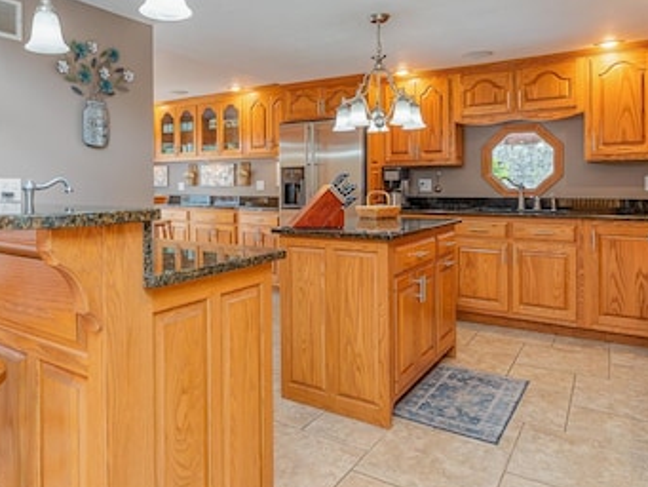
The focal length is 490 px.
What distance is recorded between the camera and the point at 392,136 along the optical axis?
16.4 ft

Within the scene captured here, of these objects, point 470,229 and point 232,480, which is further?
point 470,229

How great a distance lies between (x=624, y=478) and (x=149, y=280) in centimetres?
211

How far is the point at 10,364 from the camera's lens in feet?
4.02

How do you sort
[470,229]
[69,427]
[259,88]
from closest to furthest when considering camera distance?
[69,427] → [470,229] → [259,88]

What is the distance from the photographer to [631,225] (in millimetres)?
3904

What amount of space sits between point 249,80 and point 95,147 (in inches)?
102

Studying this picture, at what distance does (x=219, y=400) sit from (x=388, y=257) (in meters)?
1.29

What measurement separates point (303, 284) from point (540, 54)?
10.1ft

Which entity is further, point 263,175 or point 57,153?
point 263,175

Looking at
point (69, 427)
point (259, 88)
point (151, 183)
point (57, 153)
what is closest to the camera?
point (69, 427)

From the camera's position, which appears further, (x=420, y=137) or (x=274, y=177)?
(x=274, y=177)

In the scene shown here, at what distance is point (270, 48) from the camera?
152 inches

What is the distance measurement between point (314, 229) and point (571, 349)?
2348 mm

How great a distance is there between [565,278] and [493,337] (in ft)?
2.35

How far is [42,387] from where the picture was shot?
116cm

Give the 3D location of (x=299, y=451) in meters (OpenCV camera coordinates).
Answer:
(-0.13, 0.90, 2.30)

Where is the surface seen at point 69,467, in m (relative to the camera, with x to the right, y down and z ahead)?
(-0.58, 0.50, 1.11)

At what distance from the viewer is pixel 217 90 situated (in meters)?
5.53

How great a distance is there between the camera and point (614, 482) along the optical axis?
2.21m

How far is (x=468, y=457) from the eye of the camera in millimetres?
2327

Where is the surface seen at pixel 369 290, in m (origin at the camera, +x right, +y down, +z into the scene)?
(0.20, 0.21, 2.50)

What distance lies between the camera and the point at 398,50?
4007 mm
